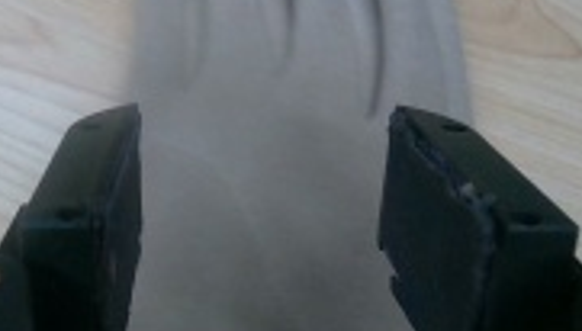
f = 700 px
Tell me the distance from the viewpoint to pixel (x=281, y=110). 16 cm
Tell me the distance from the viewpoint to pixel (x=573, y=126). 19 cm
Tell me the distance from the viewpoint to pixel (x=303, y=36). 17 cm
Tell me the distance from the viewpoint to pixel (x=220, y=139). 16 cm
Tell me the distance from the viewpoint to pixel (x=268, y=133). 16 cm
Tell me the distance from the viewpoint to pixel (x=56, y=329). 7 cm
